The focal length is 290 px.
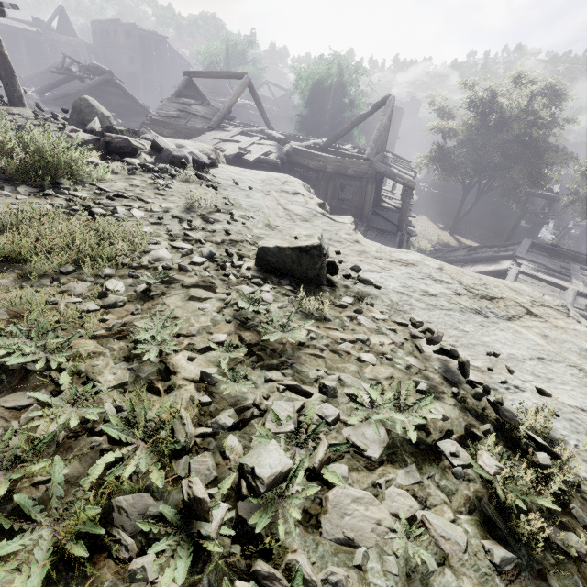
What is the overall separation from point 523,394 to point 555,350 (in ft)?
2.89

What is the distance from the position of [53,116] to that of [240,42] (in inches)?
1961

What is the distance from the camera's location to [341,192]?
2200 cm

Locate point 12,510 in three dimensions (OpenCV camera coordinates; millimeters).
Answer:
(-947, 730, 988)

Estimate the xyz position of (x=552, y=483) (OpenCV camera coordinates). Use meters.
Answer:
(1.15, 0.84, 1.30)

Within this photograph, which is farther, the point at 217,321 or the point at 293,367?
the point at 217,321

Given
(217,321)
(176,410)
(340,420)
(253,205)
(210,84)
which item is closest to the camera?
(176,410)

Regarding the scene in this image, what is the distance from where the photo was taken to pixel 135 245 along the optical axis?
8.82ft

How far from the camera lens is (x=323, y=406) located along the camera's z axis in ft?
4.95

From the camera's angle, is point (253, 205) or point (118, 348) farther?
point (253, 205)

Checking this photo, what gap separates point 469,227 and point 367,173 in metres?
22.6

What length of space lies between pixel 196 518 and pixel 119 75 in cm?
6501

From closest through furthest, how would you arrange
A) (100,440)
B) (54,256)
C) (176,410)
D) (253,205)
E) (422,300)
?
(100,440)
(176,410)
(54,256)
(422,300)
(253,205)

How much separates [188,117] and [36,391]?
20.5 metres

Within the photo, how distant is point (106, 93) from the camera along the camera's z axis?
888 inches

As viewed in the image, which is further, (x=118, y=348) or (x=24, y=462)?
(x=118, y=348)

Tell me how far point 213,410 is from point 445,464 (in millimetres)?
1155

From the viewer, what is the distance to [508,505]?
1.28 metres

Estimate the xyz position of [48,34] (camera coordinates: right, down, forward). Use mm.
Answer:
(-30381, -32085, 36344)

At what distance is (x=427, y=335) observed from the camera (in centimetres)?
211

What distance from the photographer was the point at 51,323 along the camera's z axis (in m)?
1.70

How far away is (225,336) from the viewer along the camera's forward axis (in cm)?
186

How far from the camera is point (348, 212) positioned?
641 inches
